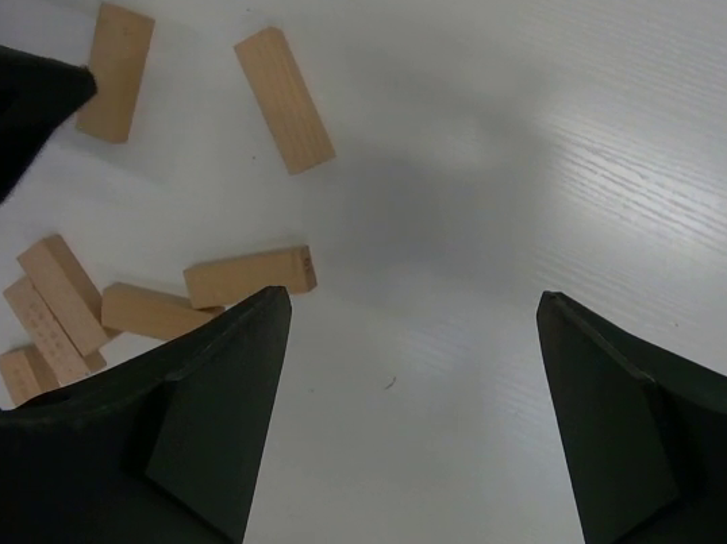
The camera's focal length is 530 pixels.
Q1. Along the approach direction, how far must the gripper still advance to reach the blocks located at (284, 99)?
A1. Approx. 15.5 centimetres.

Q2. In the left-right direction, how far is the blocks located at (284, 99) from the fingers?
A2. Left by 6.7 centimetres.

